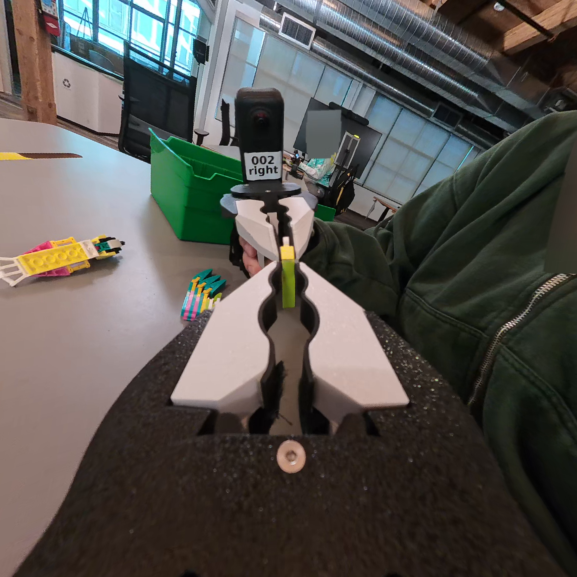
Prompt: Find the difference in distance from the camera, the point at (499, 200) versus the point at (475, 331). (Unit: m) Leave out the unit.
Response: 0.04

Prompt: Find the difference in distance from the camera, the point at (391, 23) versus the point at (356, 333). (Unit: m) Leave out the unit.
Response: 3.35

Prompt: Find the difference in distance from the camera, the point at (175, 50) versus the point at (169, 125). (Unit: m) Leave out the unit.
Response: 2.47

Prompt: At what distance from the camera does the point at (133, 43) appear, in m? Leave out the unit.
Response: 4.20

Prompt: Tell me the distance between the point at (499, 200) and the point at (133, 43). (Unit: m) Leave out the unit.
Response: 6.42

